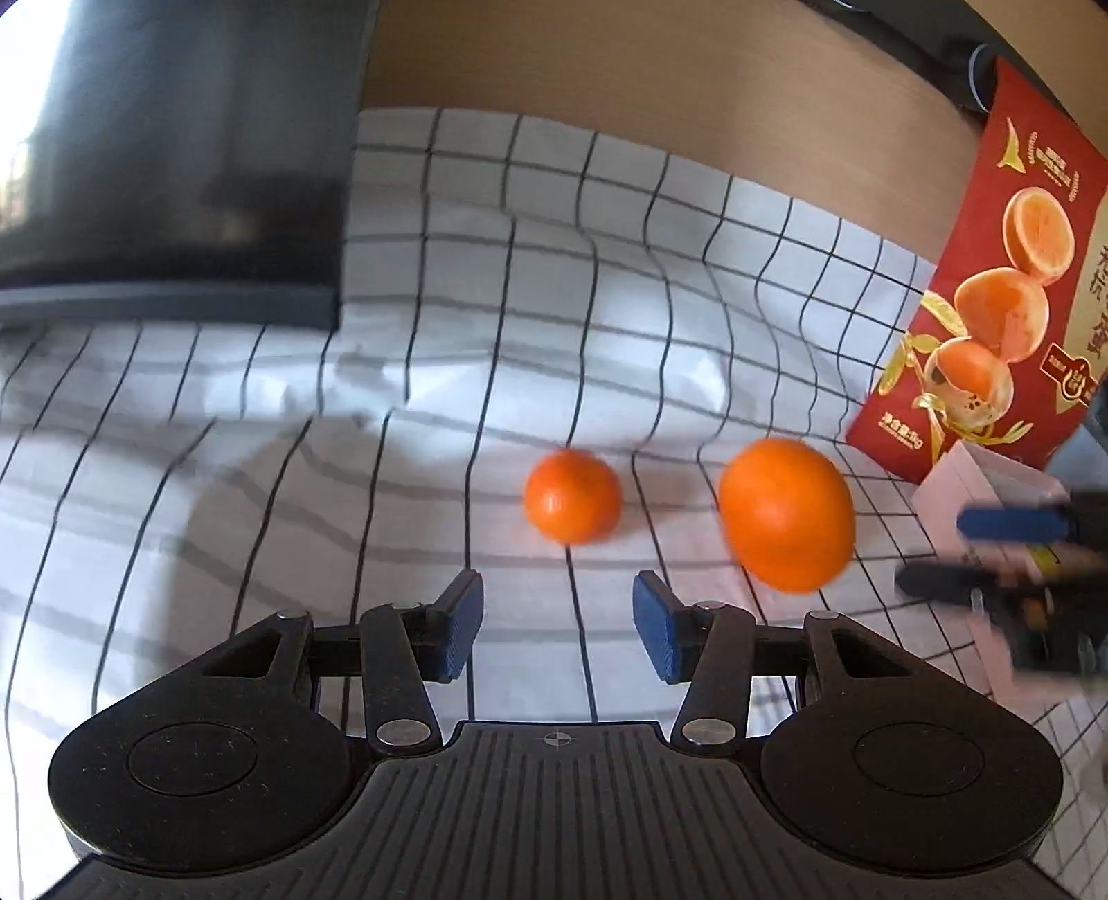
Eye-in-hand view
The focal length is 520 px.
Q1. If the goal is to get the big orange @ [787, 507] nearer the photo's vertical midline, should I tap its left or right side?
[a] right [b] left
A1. [a] right

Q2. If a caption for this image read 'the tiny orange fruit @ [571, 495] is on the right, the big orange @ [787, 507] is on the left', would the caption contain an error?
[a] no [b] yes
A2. [b] yes

